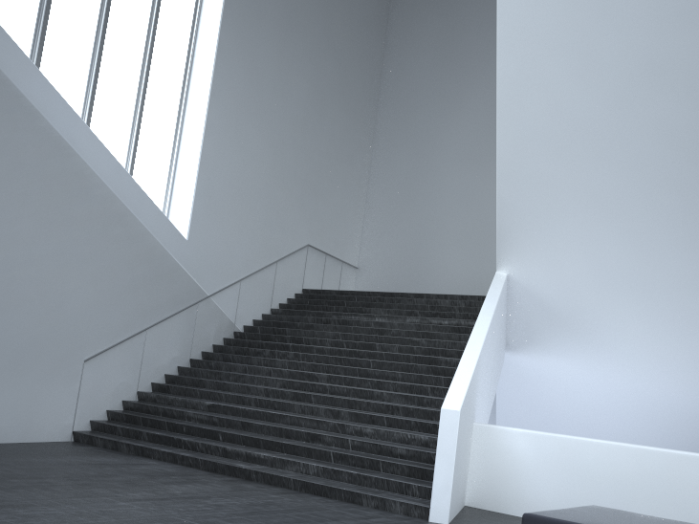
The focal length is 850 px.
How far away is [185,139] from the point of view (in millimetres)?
16571

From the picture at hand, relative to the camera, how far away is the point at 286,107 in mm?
19508

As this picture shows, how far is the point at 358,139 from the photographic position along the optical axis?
23.6 metres

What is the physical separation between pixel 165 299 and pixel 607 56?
8.86 metres

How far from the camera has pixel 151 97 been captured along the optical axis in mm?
15888

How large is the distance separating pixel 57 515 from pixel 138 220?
8.02 metres

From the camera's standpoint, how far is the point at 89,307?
13733 millimetres

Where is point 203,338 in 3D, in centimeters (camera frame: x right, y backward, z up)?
(-288, -1688, -152)

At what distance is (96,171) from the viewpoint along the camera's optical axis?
13.7 m

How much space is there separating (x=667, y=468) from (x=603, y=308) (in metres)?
4.85

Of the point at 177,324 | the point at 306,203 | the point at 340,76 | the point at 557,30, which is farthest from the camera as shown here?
the point at 340,76

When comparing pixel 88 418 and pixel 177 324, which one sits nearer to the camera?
pixel 88 418

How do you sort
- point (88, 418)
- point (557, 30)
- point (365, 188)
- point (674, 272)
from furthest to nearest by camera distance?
point (365, 188)
point (88, 418)
point (674, 272)
point (557, 30)

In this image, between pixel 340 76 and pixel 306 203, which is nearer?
pixel 306 203

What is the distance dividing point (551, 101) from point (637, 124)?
1313mm

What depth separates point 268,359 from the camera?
15.7 m

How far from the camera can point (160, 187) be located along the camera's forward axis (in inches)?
642

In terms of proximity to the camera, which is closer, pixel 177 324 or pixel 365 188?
pixel 177 324

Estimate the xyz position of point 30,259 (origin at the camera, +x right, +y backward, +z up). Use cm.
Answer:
(-459, -1249, 3)

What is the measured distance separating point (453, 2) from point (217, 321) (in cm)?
1206

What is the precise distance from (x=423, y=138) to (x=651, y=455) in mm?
15046

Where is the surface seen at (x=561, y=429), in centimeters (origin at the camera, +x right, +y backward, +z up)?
(444, -1747, -351)

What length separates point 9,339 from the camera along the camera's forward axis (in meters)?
12.2
